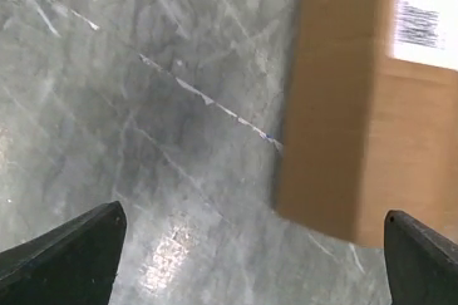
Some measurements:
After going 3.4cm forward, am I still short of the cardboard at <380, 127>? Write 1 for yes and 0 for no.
1
